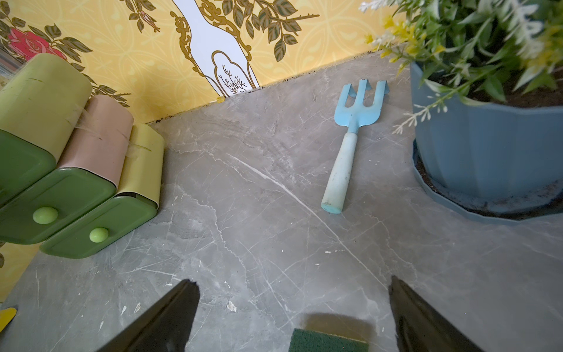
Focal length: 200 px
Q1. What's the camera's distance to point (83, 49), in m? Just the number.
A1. 0.477

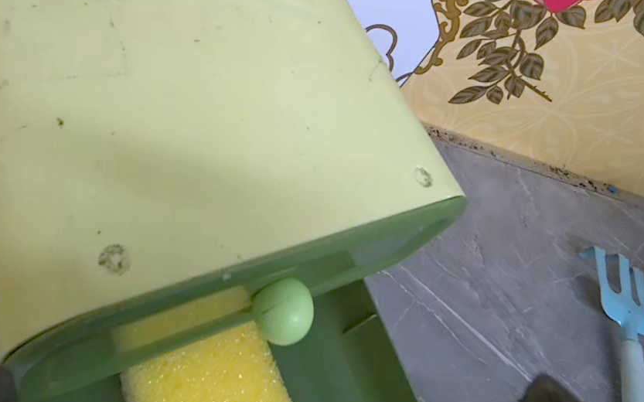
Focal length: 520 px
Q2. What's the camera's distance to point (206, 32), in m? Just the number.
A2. 0.210

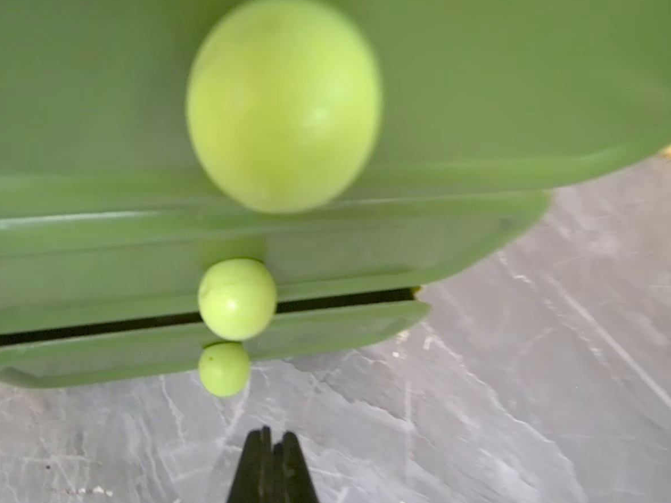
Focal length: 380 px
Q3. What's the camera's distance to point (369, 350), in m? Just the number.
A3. 0.243

